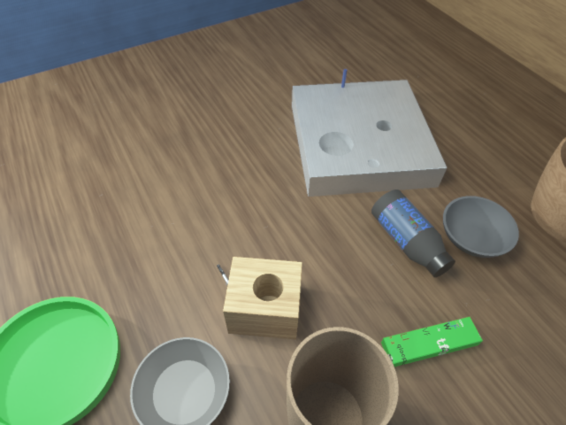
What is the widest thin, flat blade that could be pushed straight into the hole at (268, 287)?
0.031 meters
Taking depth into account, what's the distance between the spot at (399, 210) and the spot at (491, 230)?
0.130 meters
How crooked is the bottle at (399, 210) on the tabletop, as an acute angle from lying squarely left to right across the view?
61 deg
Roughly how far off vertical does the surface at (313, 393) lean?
90 deg
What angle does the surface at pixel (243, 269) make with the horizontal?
0 deg
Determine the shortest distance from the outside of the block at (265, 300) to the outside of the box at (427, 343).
0.090 meters
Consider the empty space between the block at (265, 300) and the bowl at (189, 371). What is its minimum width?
0.025 meters
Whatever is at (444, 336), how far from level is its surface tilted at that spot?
0 deg
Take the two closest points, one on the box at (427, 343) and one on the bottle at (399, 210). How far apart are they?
0.052 meters
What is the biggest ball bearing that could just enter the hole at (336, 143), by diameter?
0.046 meters
